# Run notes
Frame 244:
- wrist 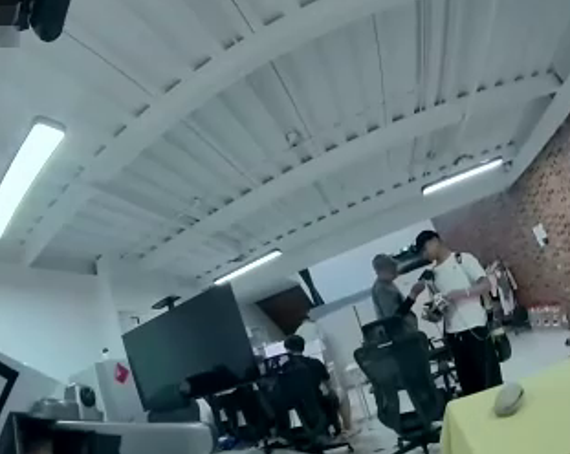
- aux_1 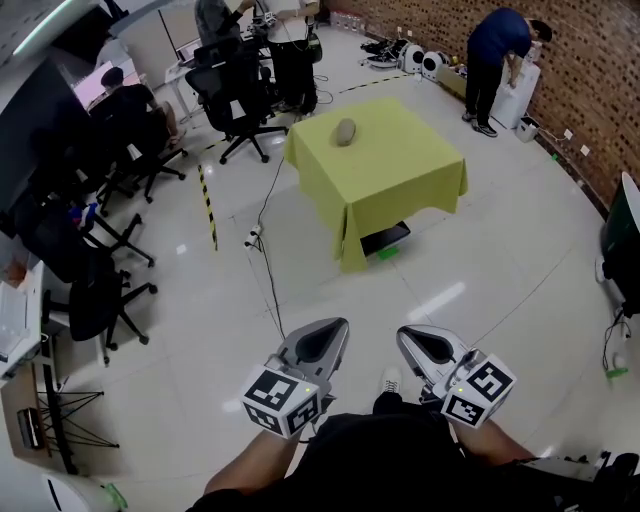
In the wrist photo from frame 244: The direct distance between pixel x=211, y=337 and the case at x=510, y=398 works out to 5.6 ft.
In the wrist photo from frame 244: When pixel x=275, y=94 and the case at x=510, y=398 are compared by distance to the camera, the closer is the case at x=510, y=398.
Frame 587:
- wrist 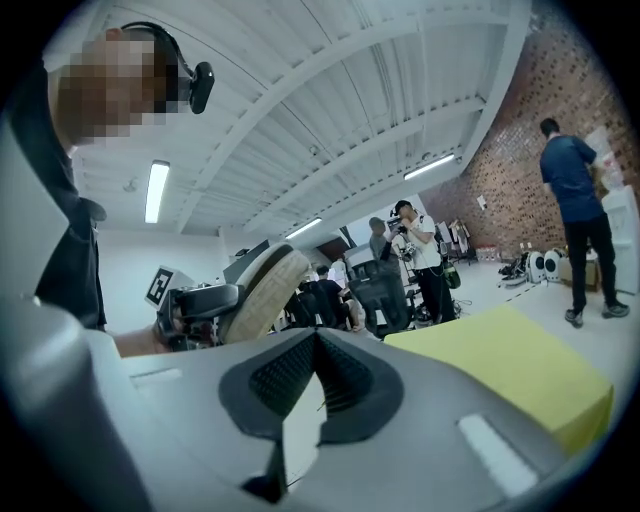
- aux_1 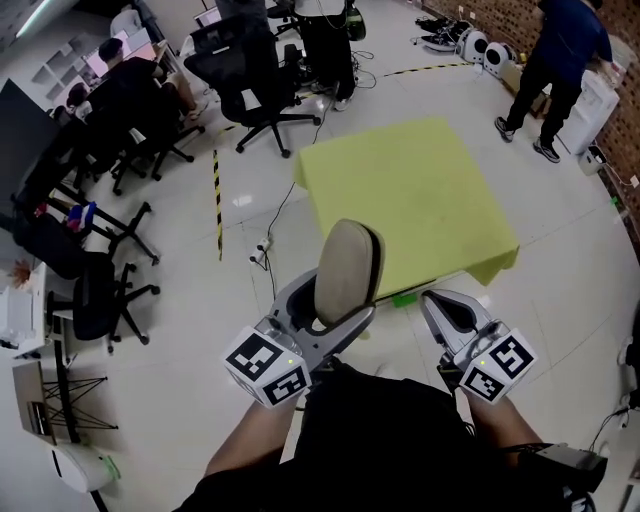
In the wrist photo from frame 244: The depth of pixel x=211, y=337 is 5.7 ft.
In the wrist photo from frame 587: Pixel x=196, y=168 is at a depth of 5.1 ft.
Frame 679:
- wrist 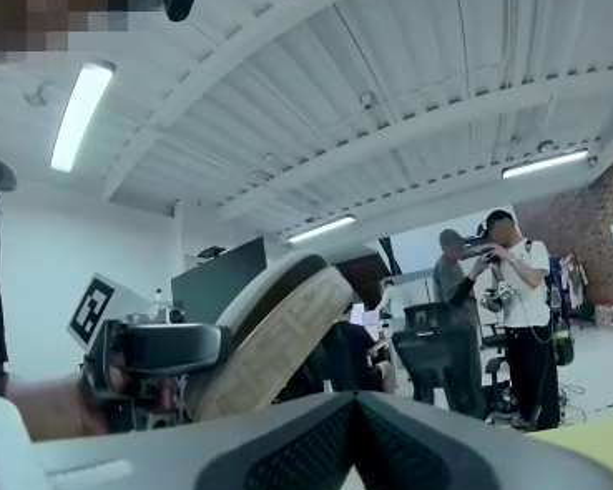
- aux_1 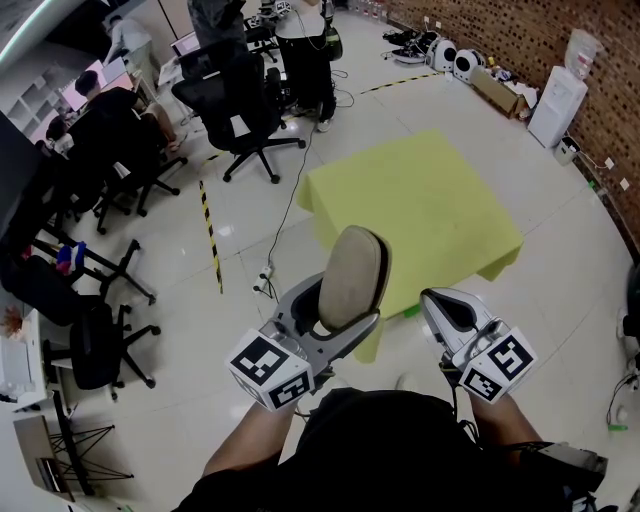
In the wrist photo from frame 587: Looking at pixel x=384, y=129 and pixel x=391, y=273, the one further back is pixel x=384, y=129.
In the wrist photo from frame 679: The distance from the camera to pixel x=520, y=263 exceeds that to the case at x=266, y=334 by 3.5 ft.
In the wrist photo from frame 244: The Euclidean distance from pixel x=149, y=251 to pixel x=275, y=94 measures 8.5 ft.
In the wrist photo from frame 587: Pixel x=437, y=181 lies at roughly 10.5 ft from the camera.
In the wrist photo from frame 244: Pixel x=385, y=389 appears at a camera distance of 5.4 ft.
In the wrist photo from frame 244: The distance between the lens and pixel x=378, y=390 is 5.6 ft.
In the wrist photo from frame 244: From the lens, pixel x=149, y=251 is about 11.7 ft away.
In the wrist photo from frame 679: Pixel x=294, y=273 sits 0.6 ft from the camera.
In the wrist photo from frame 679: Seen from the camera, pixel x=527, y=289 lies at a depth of 3.9 ft.
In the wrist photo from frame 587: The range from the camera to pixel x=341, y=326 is 6.9 ft.
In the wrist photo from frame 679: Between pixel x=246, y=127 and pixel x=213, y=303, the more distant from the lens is pixel x=246, y=127.
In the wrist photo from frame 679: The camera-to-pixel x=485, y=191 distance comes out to 10.9 ft.
